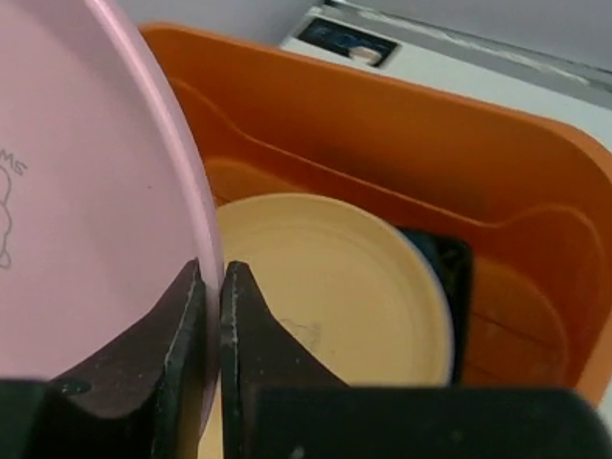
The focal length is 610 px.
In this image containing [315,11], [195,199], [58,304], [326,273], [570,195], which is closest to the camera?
[195,199]

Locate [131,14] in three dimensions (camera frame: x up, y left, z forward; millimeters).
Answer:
(191, 155, 522)

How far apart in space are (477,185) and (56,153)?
0.26 meters

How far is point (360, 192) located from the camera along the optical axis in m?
0.44

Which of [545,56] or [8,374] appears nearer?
[8,374]

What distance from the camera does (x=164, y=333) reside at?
0.10 metres

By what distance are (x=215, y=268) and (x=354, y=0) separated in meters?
0.58

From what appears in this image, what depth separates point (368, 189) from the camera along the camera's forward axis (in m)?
0.43

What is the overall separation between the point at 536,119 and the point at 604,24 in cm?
25.3

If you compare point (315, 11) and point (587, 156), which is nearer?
point (587, 156)

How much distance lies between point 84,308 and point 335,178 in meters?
0.29

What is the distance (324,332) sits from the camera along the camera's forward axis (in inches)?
14.24

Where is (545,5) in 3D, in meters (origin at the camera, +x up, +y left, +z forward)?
(0.182, -0.192, 0.506)

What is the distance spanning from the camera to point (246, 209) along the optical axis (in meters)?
0.40

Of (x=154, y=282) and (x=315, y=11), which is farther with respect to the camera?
(x=315, y=11)

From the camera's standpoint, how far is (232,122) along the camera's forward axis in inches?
18.89

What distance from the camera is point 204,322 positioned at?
123 mm

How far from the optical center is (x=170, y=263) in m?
0.15

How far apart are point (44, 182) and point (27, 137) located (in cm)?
1.3

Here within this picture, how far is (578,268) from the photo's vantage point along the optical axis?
1.085 feet

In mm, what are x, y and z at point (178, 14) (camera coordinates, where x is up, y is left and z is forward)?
(204, 121, 561)

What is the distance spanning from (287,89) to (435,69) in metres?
0.20

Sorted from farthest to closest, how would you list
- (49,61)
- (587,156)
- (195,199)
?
1. (587,156)
2. (49,61)
3. (195,199)
